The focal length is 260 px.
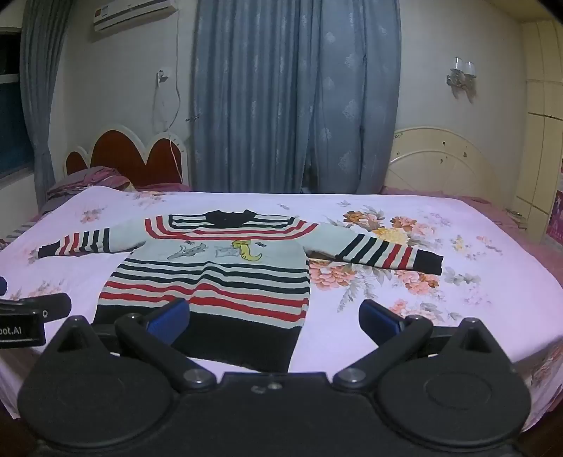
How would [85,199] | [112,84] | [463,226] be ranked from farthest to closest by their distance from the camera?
[112,84], [85,199], [463,226]

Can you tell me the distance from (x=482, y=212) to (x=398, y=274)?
1988 mm

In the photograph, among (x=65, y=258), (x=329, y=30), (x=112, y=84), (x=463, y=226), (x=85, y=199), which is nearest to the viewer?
(x=65, y=258)

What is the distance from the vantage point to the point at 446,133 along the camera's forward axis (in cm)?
186.9

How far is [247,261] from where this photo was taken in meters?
0.604

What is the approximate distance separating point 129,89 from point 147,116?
13.59 inches

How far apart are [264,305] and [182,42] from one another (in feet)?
7.444

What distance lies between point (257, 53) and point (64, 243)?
1854 mm

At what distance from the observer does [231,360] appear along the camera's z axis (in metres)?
0.362

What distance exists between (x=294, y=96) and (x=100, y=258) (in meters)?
1.783

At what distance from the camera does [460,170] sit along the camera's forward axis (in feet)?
6.566

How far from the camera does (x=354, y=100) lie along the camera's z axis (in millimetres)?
1706

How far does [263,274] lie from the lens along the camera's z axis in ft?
1.829

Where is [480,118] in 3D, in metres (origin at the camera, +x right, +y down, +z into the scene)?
(1.982, -1.174, 1.773)

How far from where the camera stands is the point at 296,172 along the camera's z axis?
2.031 meters

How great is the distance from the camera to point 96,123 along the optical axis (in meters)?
1.892

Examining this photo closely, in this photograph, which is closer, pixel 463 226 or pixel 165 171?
pixel 463 226

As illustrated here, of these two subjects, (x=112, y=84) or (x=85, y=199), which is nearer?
(x=85, y=199)

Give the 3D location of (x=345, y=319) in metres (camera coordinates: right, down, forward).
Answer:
(0.124, 0.144, 0.446)

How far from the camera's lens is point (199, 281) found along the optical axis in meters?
0.510

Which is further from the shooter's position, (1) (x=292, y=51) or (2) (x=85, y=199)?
(1) (x=292, y=51)

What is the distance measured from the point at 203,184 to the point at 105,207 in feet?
4.135

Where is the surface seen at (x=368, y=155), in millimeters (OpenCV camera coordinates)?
(699, -645, 1854)
